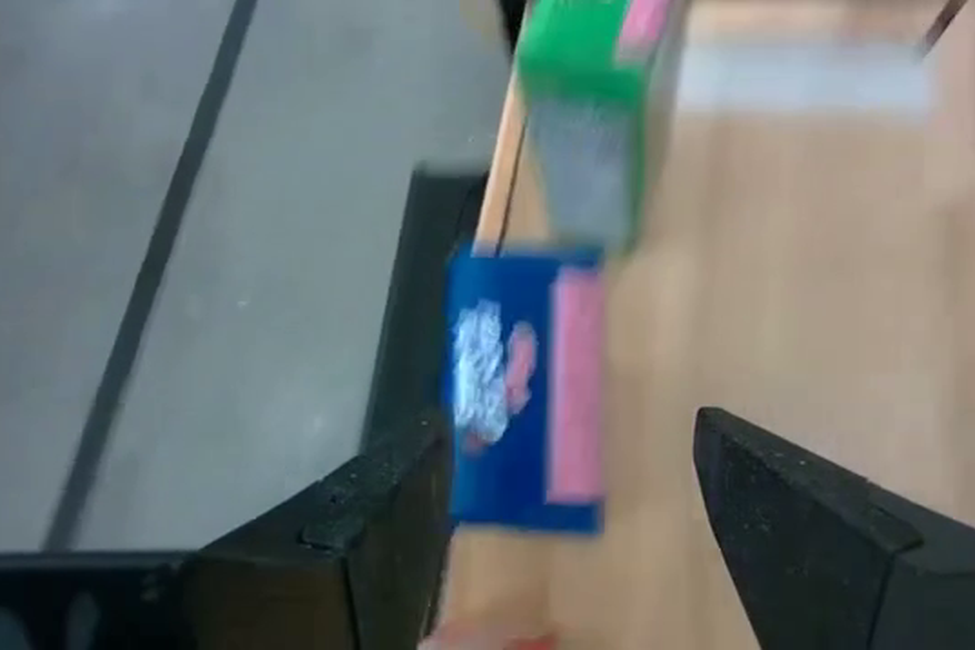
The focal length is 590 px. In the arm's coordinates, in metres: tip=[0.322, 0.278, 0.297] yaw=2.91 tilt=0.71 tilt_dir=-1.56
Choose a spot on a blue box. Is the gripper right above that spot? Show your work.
Blue box: pixel (521, 389)
Where the gripper would land: (592, 453)
Error right in the picture ≈ -0.016 m
Error up in the picture ≈ 0.015 m
Picture right, in the arm's axes = (cos(yaw), sin(yaw)) = (cos(2.91), sin(2.91)) = (-0.973, 0.230)
Picture up, in the arm's axes = (-sin(yaw), cos(yaw)) = (-0.230, -0.973)
Move = error right × picture right + error up × picture up = -0.016 × (-0.973, 0.230) + 0.015 × (-0.230, -0.973) = (0.012, -0.018) m
Goal = tip + move = (0.322, 0.278) + (0.012, -0.018) = (0.334, 0.260) m
Distance to move = √(0.012² + (-0.018)²) = 0.022 m
Lined up (within 0.02 m)? 0.022 ≥ 0.02, so no
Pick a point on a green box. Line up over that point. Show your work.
Green box: pixel (594, 106)
Where the gripper would land: (592, 453)
Error right in the picture ≈ 0.004 m
Error up in the picture ≈ 0.108 m
Picture right, in the arm's axes = (cos(yaw), sin(yaw)) = (cos(2.91), sin(2.91)) = (-0.973, 0.230)
Picture up, in the arm's axes = (-sin(yaw), cos(yaw)) = (-0.230, -0.973)
Move = error right × picture right + error up × picture up = 0.004 × (-0.973, 0.230) + 0.108 × (-0.230, -0.973) = (-0.029, -0.104) m
Goal = tip + move = (0.322, 0.278) + (-0.029, -0.104) = (0.293, 0.174) m
Distance to move = √((-0.029)² + (-0.104)²) = 0.108 m
Already lined up (within 0.02 m)? 0.108 ≥ 0.02, so no
